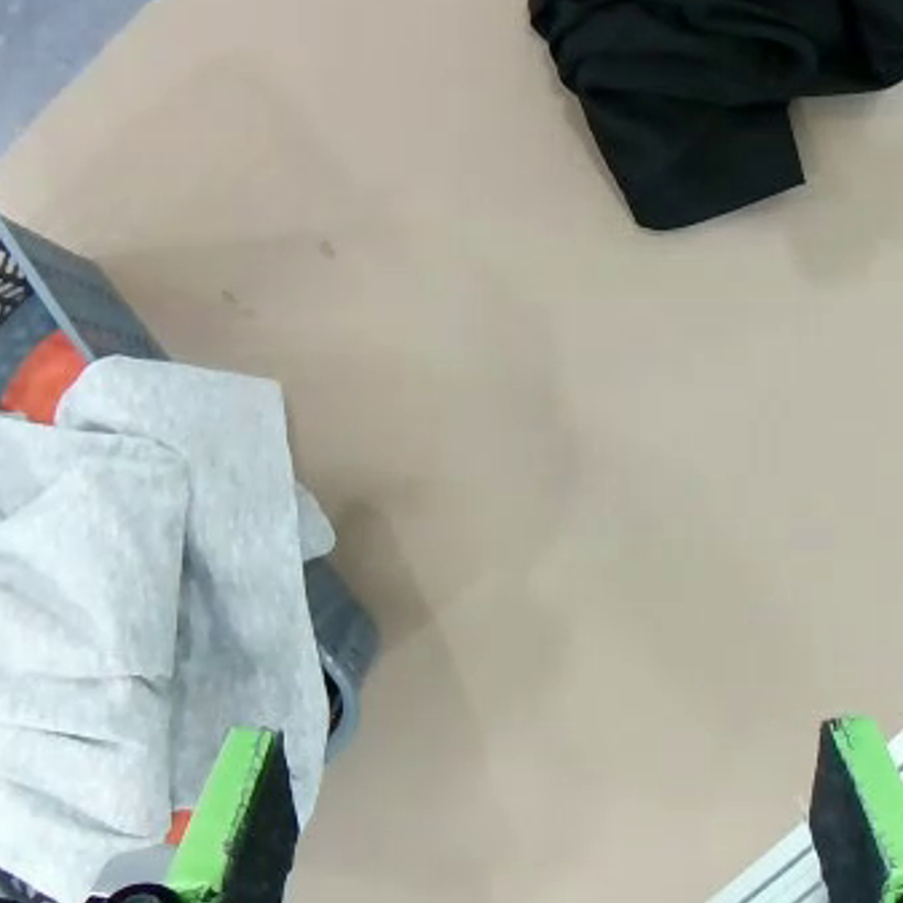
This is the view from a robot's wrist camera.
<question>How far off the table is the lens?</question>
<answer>49.9 centimeters</answer>
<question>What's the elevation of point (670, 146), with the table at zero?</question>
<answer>3.4 centimeters</answer>
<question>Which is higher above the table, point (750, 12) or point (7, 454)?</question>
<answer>point (7, 454)</answer>
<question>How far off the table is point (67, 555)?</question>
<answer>17.2 centimeters</answer>
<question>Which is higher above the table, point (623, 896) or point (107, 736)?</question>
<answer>point (107, 736)</answer>
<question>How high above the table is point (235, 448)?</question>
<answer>11.9 centimeters</answer>
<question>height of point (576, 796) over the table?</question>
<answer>0.0 centimeters</answer>
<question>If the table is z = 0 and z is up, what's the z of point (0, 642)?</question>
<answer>18.7 centimeters</answer>
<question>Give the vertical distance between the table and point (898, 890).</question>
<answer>40.5 centimeters</answer>
